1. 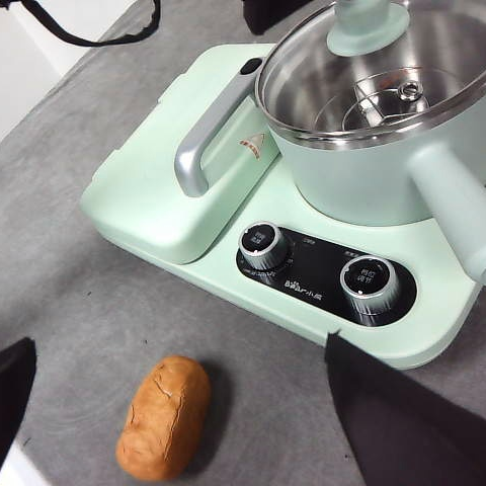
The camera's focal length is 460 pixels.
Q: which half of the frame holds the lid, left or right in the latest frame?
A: right
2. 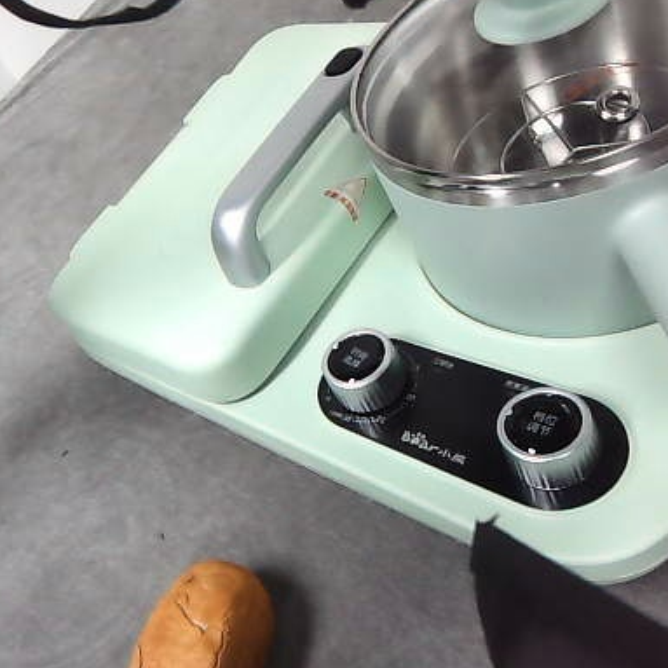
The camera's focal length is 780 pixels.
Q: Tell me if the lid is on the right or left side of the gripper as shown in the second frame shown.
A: right
